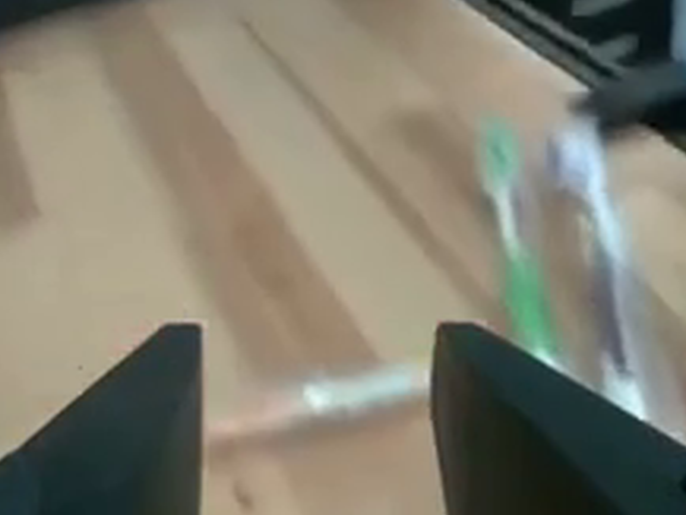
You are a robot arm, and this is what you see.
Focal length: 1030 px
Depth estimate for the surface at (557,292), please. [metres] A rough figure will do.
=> About 0.34 metres from the camera.
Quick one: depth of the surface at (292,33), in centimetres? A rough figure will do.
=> That's 52 centimetres.
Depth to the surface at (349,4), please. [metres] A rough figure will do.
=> Maybe 0.54 metres.
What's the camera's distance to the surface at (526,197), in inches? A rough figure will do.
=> 15 inches from the camera.
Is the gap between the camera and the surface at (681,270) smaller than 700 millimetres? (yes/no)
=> Yes.
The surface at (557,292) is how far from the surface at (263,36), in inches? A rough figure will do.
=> roughly 10 inches
